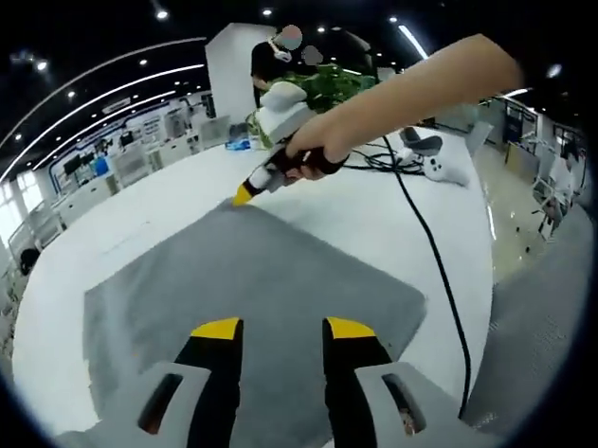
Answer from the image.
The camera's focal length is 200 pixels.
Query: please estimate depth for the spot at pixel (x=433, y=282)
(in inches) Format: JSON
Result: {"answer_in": 7.4}
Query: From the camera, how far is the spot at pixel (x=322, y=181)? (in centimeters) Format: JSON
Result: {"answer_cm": 43.0}
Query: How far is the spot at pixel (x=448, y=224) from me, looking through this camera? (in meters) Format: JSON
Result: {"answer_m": 0.270}
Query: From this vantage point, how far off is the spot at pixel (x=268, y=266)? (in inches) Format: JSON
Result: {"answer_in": 9.3}
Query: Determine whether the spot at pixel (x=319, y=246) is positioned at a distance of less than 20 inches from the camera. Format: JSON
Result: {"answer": true}
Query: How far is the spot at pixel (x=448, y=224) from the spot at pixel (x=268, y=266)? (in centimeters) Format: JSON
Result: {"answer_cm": 29.5}
